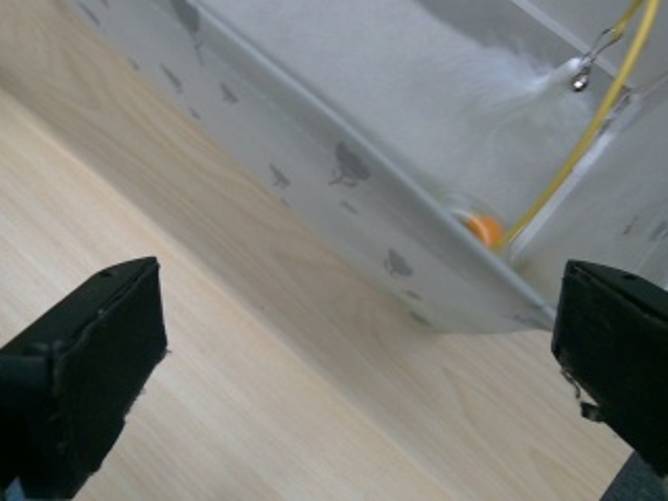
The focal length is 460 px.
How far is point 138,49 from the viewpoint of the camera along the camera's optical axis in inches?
11.99

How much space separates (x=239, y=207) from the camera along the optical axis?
1.208 feet

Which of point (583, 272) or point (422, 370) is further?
point (422, 370)

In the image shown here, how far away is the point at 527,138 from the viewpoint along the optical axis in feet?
1.251

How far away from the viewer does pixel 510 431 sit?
34.5cm

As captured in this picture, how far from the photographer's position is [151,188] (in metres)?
0.369

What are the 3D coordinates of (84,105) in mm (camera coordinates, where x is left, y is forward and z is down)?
(216, 381, -125)

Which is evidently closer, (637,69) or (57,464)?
(57,464)

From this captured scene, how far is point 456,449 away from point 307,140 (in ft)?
0.861

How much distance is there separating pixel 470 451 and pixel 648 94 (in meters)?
0.317

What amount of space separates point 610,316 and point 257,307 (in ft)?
0.970

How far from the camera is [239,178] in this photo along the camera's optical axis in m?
0.372

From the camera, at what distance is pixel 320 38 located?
39.0 centimetres

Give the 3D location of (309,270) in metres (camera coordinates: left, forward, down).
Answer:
(0.019, 0.361, 0.016)

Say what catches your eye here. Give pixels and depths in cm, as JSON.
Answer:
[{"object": "feather wand toy", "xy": [543, 99], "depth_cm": 38.7}]

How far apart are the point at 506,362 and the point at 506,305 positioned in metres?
0.188

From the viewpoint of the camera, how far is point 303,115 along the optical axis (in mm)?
184

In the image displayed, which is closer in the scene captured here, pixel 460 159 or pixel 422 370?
pixel 422 370
